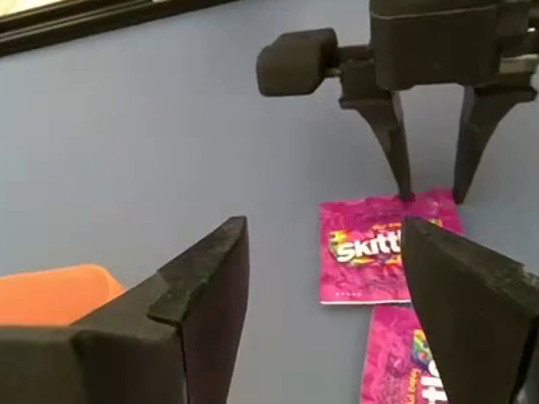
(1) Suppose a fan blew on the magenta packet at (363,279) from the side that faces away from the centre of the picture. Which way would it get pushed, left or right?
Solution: left
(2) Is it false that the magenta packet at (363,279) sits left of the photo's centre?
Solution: yes
